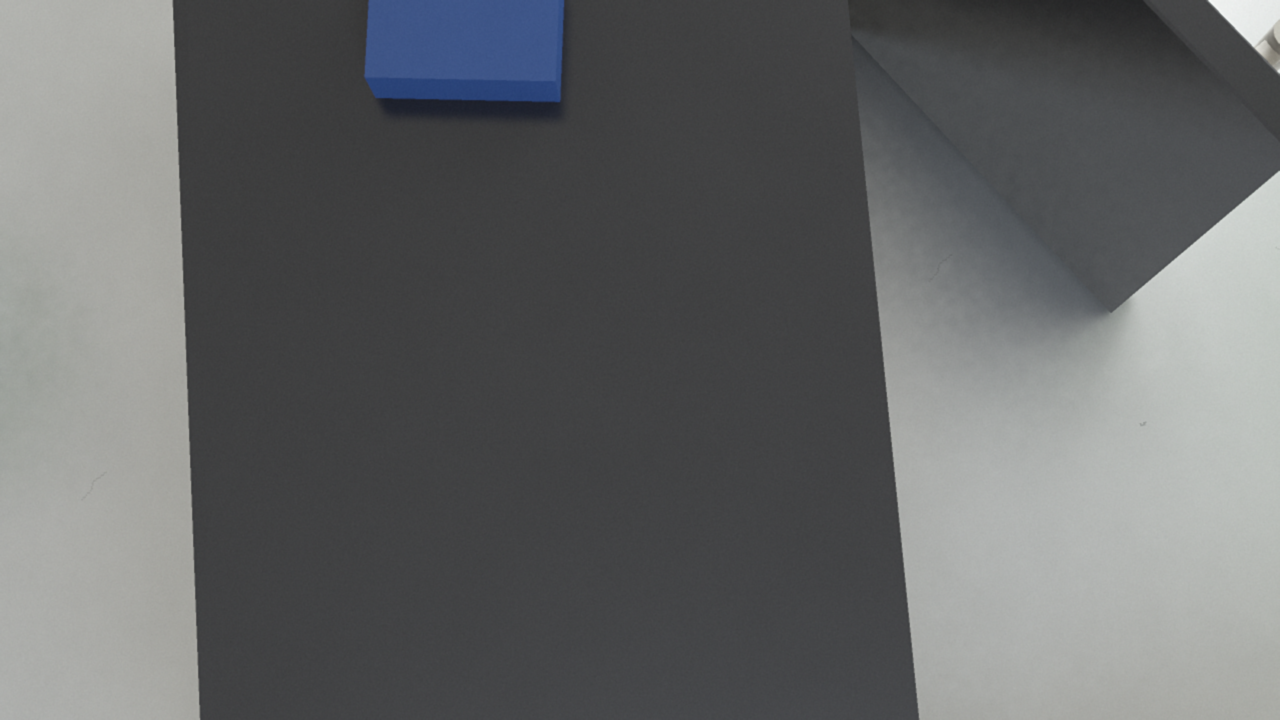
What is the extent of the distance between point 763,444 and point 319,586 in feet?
0.419

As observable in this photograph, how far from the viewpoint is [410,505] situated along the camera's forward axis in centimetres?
52.2

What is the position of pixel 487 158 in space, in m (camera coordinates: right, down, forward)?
(-0.043, -0.057, 0.537)

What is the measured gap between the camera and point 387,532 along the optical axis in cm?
52.1

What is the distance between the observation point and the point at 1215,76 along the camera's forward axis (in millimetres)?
538

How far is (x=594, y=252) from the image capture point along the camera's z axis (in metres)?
0.532

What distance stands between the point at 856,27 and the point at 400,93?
289mm

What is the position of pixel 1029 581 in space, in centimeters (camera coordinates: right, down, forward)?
(15.4, 8.8, 74.9)

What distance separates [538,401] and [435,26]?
108mm

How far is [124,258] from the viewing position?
0.779 meters

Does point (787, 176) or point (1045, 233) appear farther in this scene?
point (1045, 233)

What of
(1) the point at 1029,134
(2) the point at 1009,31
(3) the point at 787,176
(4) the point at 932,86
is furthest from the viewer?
(4) the point at 932,86

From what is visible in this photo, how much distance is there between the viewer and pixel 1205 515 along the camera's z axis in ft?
2.466

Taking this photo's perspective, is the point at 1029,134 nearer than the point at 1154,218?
No

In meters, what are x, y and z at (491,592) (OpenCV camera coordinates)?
(-0.041, 0.063, 0.517)

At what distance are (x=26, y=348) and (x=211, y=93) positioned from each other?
27.4 centimetres

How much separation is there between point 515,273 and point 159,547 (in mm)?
294

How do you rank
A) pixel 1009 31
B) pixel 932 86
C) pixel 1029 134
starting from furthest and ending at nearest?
pixel 932 86 → pixel 1029 134 → pixel 1009 31

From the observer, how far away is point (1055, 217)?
0.736 meters

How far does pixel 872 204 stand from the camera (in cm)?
77.5

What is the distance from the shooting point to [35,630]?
755mm

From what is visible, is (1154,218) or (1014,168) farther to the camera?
(1014,168)

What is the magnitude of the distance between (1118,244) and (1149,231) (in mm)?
35
